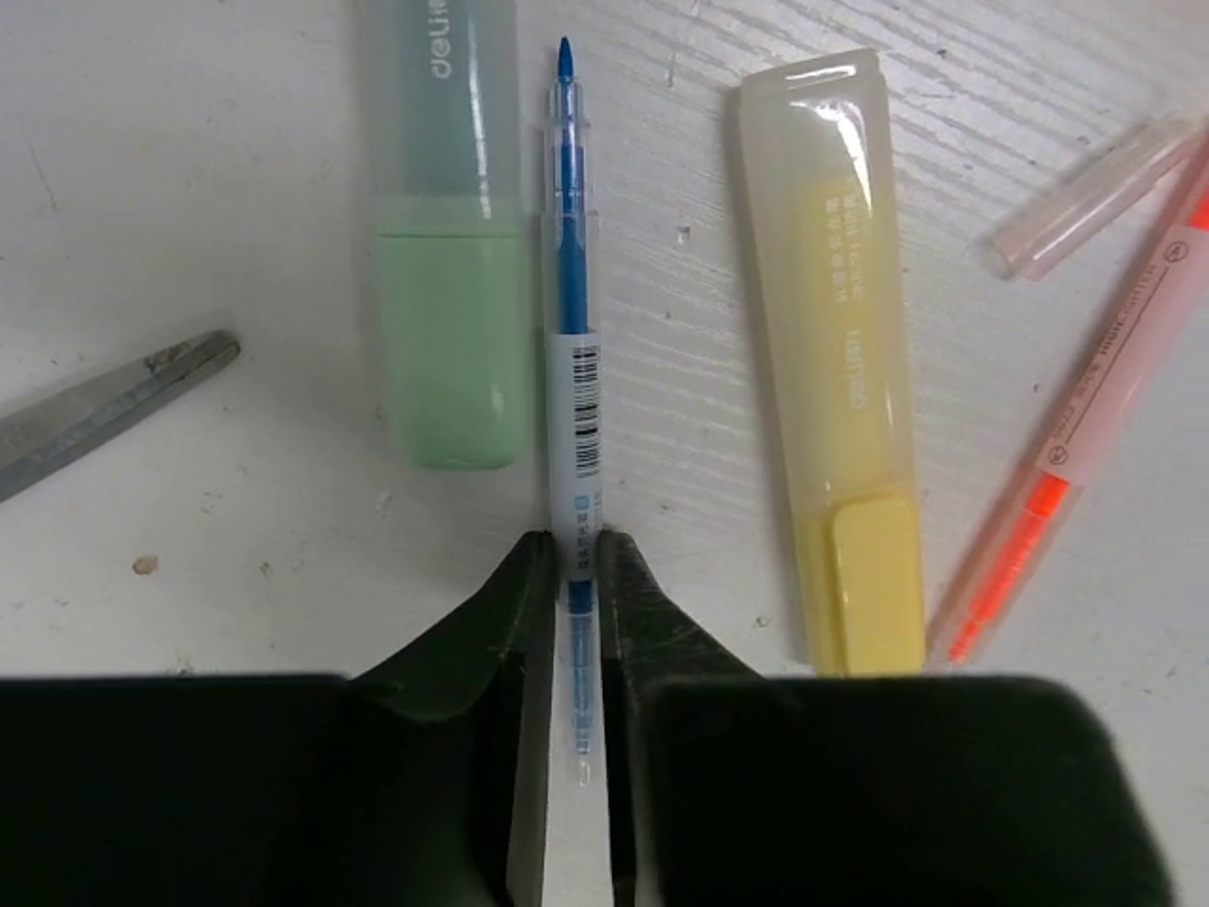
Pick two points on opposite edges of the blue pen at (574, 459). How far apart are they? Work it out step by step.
Actual size ~ 14.5 cm
Endpoints: (569, 44), (578, 758)
Size in the image = sqrt((578 - 569)**2 + (758 - 44)**2) = 714 px
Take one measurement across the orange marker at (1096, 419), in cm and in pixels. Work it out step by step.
Actual size ~ 1.2 cm
Endpoints: (1067, 402), (1119, 432)
Size in the image = sqrt((1119 - 1067)**2 + (432 - 402)**2) = 60 px
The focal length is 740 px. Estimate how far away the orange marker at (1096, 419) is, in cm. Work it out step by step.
Distance from the camera = focal length * actual size / size in the image = 740 * 1.2 / 60 = 14.8 cm
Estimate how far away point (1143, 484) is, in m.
0.149
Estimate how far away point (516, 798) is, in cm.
8.0
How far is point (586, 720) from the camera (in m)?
0.167
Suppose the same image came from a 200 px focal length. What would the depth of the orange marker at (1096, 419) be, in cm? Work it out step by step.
Distance from the camera = focal length * actual size / size in the image = 200 * 1.2 / 60 = 4.0 cm
